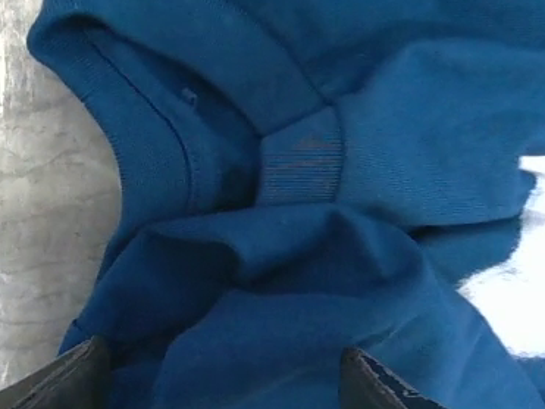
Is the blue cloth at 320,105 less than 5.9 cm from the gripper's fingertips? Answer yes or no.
No.
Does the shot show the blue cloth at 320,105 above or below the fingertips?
Above.
